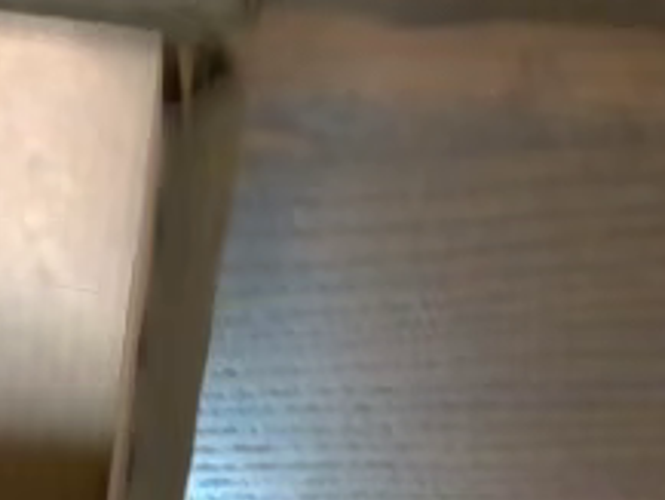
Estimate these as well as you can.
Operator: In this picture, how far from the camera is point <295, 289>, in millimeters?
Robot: ~183 millimeters
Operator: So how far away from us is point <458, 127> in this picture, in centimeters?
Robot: ~18.0 centimeters
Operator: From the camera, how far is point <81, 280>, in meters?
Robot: ~0.177 meters
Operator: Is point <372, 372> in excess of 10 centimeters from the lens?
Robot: Yes
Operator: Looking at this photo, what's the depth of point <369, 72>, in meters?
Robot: ~0.174 meters
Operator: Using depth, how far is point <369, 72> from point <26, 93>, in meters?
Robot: ~0.059 meters
